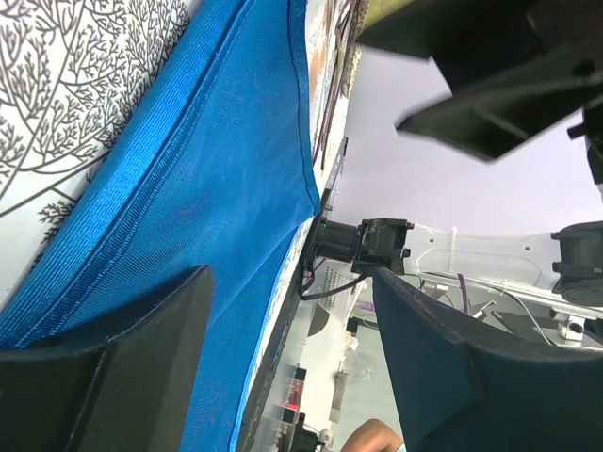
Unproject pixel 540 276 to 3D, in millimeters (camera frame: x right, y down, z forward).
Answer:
(312, 60, 464)

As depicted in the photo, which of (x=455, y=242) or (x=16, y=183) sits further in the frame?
(x=455, y=242)

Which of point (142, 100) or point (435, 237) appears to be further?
point (435, 237)

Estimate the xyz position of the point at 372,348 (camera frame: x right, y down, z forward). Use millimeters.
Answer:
(588, 894, 2758)

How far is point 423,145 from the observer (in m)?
0.758

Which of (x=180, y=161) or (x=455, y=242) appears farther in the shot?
(x=455, y=242)

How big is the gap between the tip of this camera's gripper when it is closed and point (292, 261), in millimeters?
283

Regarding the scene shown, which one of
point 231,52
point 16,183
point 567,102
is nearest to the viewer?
point 16,183

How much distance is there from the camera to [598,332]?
2.912 feet

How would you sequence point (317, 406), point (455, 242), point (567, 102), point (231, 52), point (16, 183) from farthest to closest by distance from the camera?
point (317, 406) > point (455, 242) > point (567, 102) > point (231, 52) > point (16, 183)

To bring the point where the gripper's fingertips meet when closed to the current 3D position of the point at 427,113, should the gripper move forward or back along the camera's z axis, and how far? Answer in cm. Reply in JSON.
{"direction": "forward", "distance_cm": 1.9}

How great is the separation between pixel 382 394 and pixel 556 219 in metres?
2.218

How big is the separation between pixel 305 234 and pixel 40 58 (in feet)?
1.442

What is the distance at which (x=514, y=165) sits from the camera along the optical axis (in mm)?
721

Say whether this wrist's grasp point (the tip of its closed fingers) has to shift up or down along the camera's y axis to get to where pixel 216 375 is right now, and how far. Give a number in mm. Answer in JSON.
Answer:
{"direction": "down", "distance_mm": 69}

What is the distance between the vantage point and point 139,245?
0.103 m

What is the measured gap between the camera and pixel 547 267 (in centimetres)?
45.8

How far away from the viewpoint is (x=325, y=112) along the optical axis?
408mm

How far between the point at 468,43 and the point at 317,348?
2.278 meters

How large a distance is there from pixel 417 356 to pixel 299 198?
0.675 ft

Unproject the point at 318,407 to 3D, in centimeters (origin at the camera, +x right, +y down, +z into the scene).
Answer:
(15.9, 113.6, 234.8)

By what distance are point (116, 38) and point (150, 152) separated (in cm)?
2.7

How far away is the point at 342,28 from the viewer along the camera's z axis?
402 millimetres

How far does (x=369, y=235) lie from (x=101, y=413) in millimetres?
523

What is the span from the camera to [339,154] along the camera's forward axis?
73.4 centimetres

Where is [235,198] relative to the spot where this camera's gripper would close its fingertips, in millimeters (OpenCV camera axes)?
(-26, -32, 21)

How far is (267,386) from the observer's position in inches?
17.17
